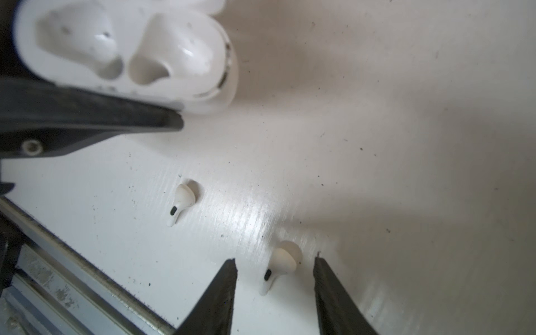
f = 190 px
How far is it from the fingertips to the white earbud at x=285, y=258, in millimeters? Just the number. 28
